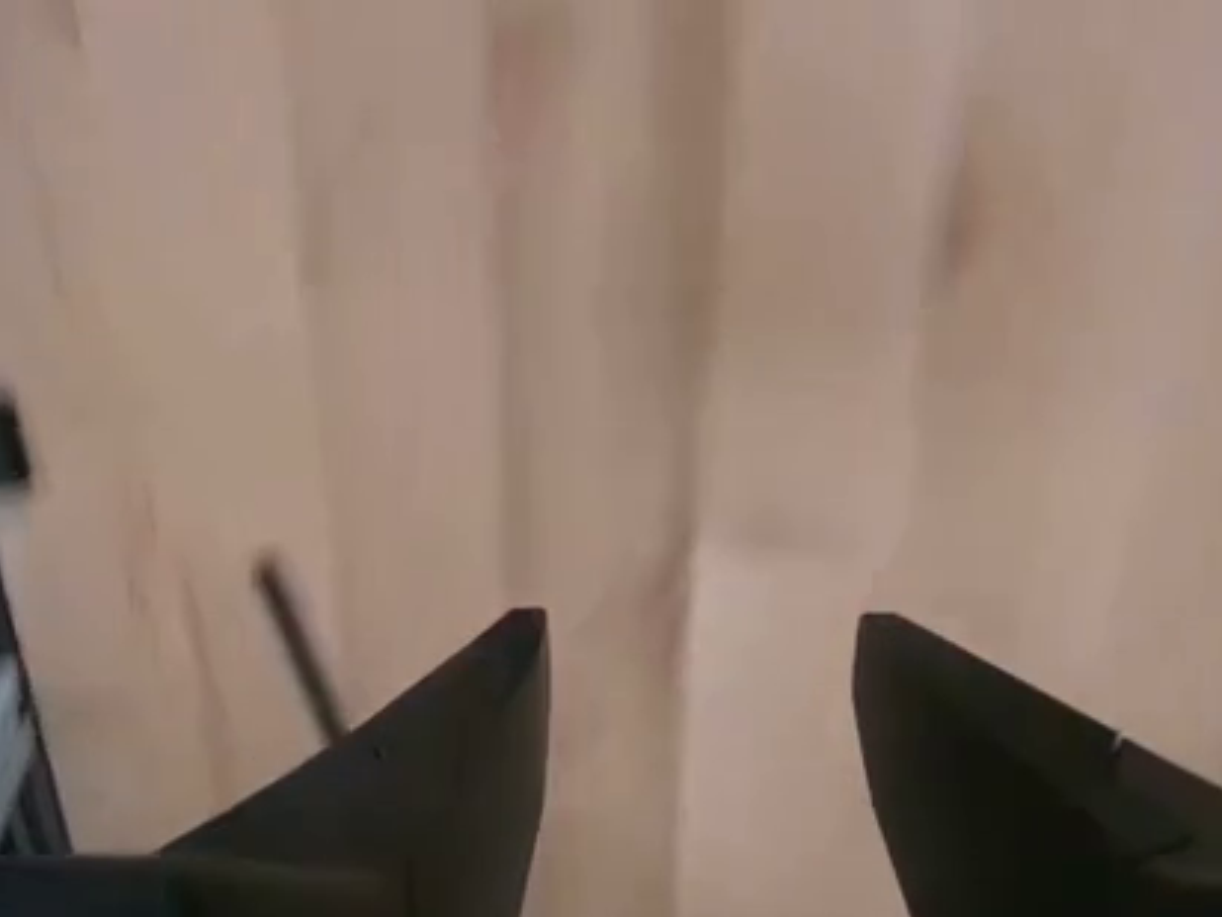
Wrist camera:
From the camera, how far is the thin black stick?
10.1 inches.
